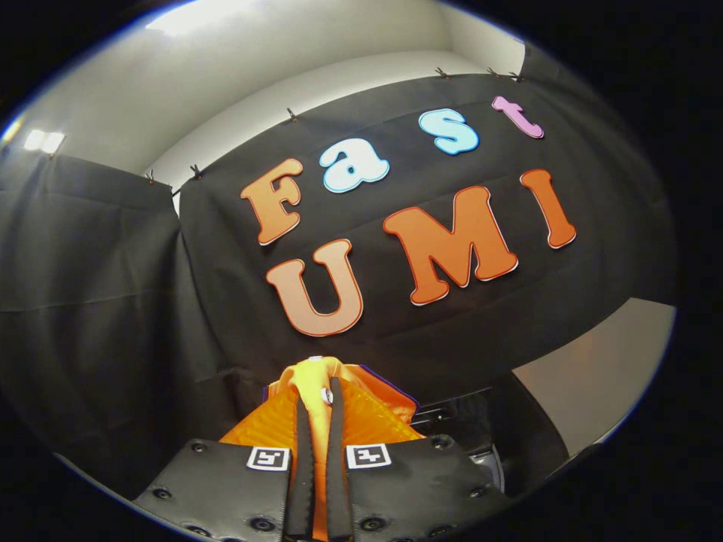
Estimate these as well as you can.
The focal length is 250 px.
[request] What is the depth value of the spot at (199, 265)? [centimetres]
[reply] 90.5 centimetres
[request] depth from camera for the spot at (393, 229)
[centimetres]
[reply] 78.1 centimetres
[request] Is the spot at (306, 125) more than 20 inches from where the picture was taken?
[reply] yes
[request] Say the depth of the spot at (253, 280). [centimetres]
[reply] 90.7 centimetres
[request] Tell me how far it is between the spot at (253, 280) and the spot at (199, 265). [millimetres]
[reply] 284 millimetres
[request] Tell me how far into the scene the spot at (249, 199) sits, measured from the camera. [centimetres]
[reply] 93.6 centimetres
